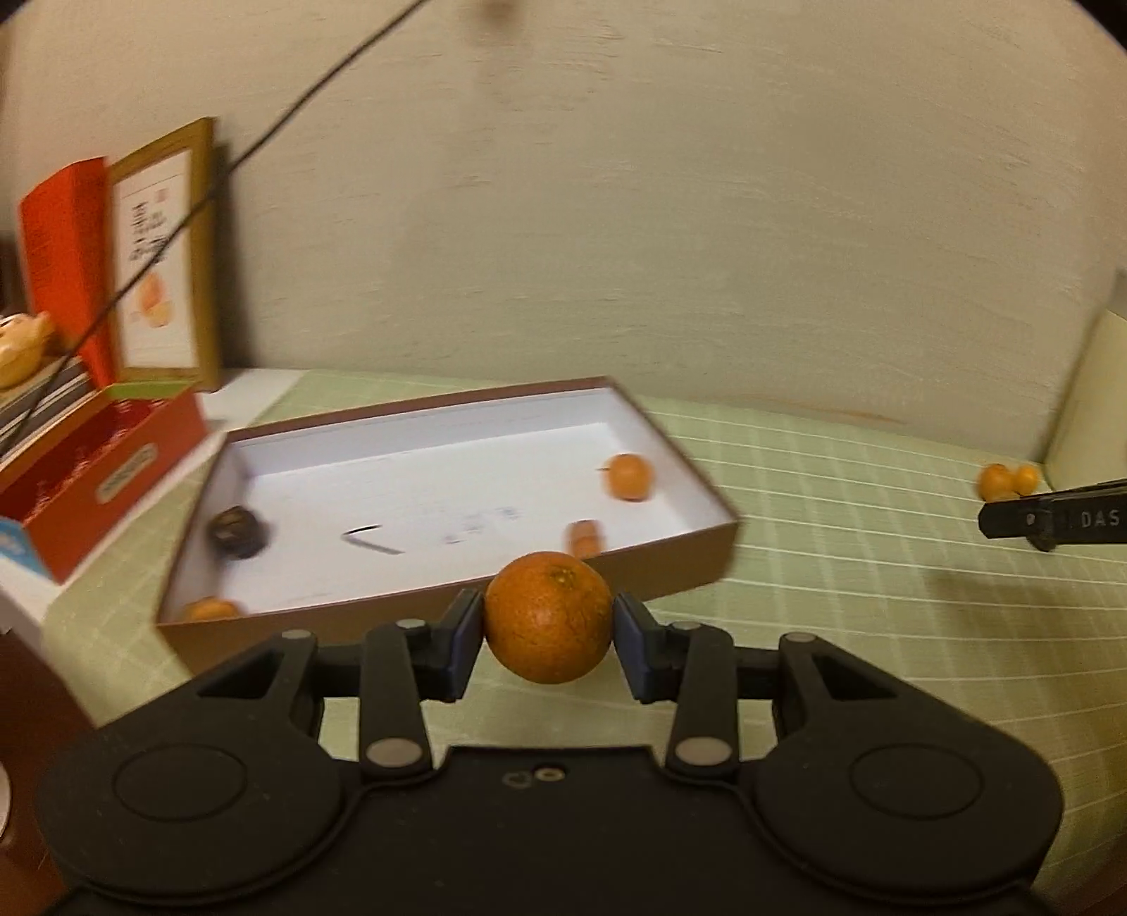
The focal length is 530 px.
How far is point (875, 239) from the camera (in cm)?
38.1
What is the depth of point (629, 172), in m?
0.409
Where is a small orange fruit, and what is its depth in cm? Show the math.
Pixel: (630, 475)
Opposite edges: (604, 478), (654, 478)
Apparent size = 654 - 604 = 50 px
Actual size ≈ 3.4 cm
Distance = focal length · actual size / apparent size = 530 · 3.4 / 50 = 36.0 cm
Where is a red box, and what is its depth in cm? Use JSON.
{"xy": [106, 480], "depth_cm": 31.3}
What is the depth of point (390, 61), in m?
0.376
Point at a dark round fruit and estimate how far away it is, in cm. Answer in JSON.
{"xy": [239, 533], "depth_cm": 29.7}
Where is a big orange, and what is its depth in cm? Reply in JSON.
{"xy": [548, 617], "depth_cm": 13.0}
